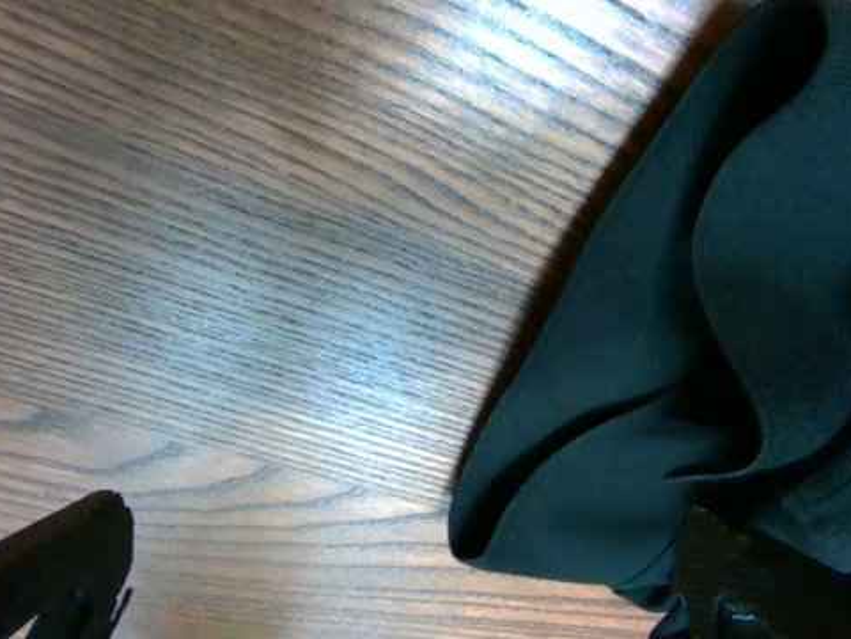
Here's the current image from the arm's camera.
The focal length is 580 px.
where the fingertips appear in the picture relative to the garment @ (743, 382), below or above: Below.
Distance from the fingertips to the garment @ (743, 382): 121 mm.
